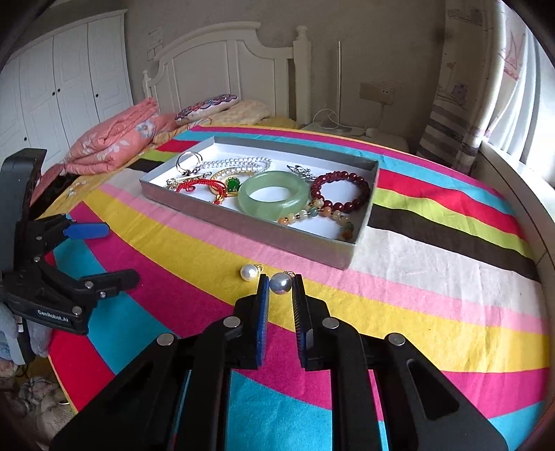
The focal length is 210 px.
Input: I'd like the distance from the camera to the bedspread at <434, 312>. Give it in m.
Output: 0.131
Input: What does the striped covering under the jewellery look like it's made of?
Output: It looks like woven fabric.
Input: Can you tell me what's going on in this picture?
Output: A robot gripper is reaching toward a pair of pearl-like earrings on a colourful striped bed cover, with a tray of bracelets behind them and a white headboard and wardrobe further back.
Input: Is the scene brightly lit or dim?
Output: Brightly lit
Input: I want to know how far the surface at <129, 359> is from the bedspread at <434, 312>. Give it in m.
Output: 0.245
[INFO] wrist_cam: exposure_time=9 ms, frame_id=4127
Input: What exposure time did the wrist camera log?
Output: The logged exposure time was 9 ms.
